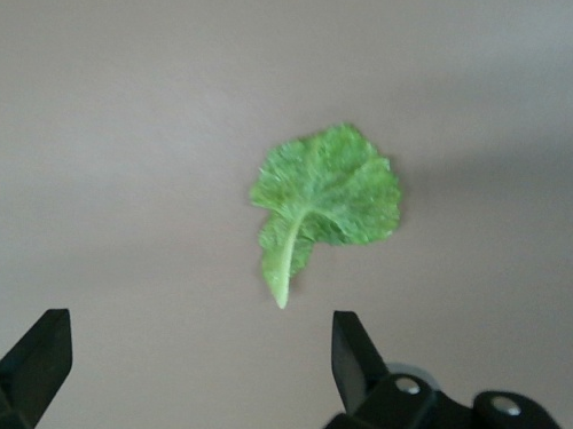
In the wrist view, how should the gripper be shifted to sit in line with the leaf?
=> Move the gripper 3.8 inches to the right and 1.0 inches up.
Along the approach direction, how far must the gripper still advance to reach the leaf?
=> Still 9.3 inches.
